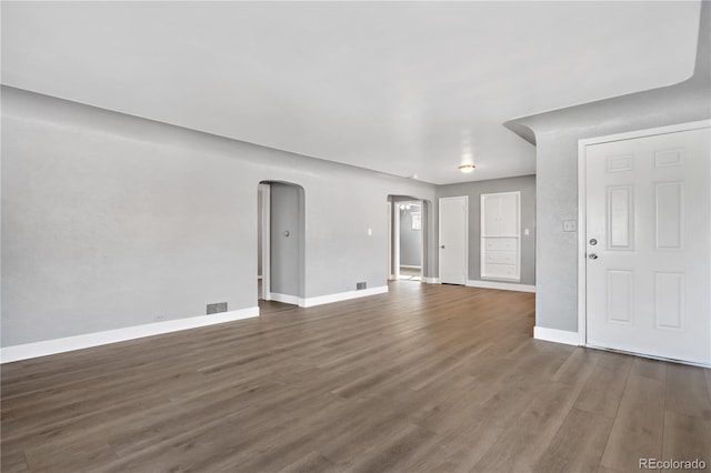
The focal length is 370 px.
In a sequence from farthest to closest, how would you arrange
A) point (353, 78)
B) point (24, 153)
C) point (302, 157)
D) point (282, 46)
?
point (302, 157) → point (24, 153) → point (353, 78) → point (282, 46)

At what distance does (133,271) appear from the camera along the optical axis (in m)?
4.23

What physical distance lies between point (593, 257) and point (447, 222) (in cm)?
537

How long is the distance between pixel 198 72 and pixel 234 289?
311cm

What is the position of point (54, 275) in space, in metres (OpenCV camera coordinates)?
(-3.01, 0.39, 3.71)

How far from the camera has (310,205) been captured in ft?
20.5

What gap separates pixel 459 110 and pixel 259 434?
3318 millimetres

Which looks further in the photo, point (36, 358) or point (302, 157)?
point (302, 157)

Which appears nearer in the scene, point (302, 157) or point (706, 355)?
point (706, 355)

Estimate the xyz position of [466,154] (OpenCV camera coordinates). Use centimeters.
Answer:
(173, -128, 580)

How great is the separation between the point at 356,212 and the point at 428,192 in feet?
9.14

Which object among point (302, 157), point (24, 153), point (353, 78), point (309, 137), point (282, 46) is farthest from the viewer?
point (302, 157)

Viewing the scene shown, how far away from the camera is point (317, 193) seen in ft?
20.9

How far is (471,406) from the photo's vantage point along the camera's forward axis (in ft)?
8.34

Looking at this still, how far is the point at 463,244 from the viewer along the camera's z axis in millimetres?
8930

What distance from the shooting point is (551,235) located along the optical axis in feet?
13.6

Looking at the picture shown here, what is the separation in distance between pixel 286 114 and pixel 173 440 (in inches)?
120

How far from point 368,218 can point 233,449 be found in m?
5.56

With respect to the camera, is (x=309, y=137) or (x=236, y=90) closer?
(x=236, y=90)

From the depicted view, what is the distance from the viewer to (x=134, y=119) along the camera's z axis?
409 cm

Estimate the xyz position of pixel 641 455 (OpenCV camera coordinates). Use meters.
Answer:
(1.53, 1.18, 1.99)

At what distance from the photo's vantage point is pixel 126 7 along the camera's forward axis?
2.10 metres

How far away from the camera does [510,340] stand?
415 centimetres
